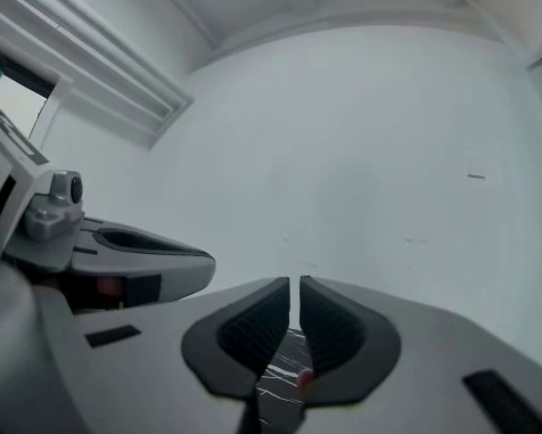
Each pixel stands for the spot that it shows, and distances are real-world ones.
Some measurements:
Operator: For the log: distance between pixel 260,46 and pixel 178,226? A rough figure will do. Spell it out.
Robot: one hundred forty-six centimetres
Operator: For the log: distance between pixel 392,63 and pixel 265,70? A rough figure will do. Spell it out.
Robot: seventy-eight centimetres
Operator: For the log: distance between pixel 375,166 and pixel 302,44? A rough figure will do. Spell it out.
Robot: one hundred centimetres
